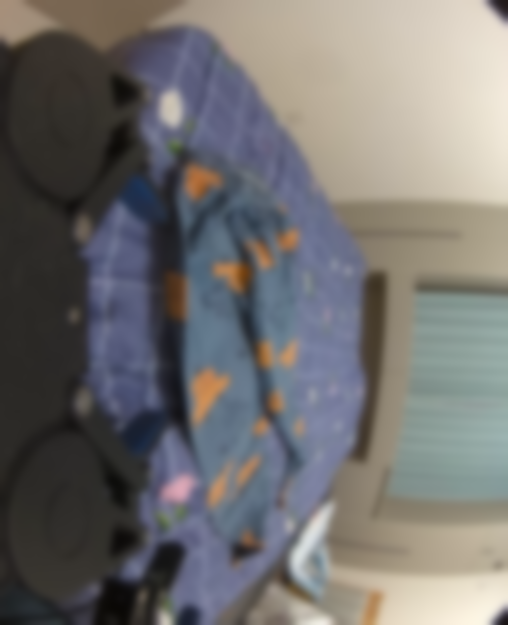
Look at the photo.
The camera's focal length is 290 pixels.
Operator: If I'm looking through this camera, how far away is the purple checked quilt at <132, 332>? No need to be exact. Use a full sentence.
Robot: The purple checked quilt at <132, 332> lies at roughly 226mm from the camera.
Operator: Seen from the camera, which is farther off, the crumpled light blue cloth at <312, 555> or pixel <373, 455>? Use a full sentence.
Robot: In this photo, of the crumpled light blue cloth at <312, 555> and pixel <373, 455>, the more distant one is pixel <373, 455>.
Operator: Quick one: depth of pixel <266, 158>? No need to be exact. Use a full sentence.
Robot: From the lens, pixel <266, 158> is about 429mm away.
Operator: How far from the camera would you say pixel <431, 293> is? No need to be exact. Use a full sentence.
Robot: Pixel <431, 293> sits 1995mm from the camera.
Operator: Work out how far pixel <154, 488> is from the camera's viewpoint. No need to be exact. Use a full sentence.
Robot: The depth of pixel <154, 488> is 223mm.
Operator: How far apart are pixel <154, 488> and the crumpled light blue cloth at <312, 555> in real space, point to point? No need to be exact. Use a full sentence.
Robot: Pixel <154, 488> and the crumpled light blue cloth at <312, 555> are 1254mm apart.
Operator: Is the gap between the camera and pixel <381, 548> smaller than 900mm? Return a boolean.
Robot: false
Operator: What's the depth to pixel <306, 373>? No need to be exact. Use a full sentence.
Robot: Relative to the camera, pixel <306, 373> sits at a depth of 650mm.
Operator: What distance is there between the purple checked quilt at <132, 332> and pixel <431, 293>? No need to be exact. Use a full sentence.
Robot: The direct distance between the purple checked quilt at <132, 332> and pixel <431, 293> works out to 2433mm.
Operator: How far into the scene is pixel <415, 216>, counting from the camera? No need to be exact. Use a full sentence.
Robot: The depth of pixel <415, 216> is 1705mm.
